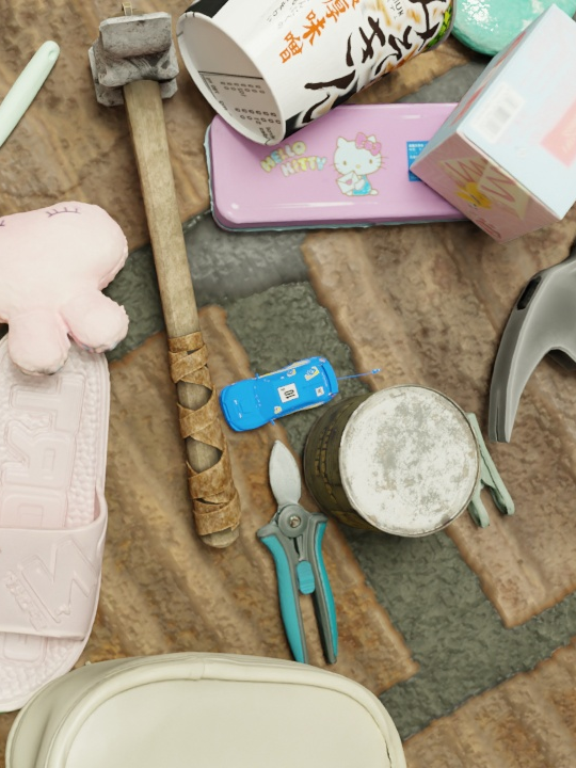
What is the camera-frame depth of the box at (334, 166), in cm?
62.4
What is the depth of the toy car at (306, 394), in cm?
60.5
